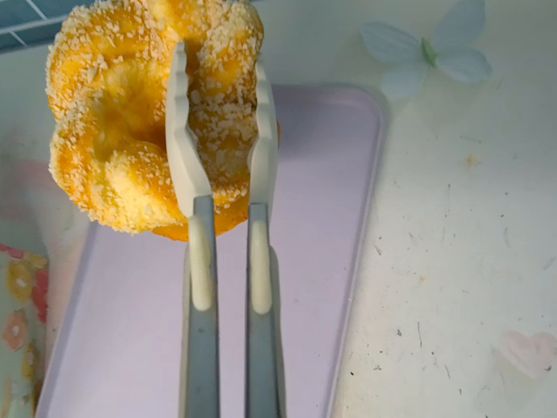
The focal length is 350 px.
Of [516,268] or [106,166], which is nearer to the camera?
[106,166]

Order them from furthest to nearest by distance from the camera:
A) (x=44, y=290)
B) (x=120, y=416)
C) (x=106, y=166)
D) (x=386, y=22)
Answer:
(x=386, y=22)
(x=44, y=290)
(x=120, y=416)
(x=106, y=166)

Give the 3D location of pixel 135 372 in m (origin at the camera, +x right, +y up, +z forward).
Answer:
(-0.137, -0.147, 0.305)

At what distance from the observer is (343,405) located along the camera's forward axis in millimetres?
283

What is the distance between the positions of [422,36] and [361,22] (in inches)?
2.31

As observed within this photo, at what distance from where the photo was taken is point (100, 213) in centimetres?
15.3

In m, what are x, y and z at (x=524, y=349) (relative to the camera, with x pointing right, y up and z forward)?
(0.184, -0.102, 0.286)

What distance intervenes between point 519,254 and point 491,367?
8.7 centimetres

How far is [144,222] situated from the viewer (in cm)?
15.3

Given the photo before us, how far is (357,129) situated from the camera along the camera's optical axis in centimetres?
35.6

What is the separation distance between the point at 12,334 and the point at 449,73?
0.46 metres

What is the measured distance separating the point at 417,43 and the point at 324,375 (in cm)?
30.0

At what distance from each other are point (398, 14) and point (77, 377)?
46.1 centimetres

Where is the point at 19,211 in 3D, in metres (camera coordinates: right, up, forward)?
(-0.307, -0.002, 0.381)

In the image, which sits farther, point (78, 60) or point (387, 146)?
point (387, 146)

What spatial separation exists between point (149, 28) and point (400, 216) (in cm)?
24.3

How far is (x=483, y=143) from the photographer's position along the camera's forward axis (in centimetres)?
34.0

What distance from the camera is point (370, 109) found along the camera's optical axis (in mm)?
361

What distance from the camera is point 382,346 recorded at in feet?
0.97

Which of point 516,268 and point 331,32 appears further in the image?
point 331,32

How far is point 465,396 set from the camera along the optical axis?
0.28 m

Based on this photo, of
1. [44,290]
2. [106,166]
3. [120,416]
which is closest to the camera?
[106,166]

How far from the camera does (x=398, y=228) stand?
1.065 feet
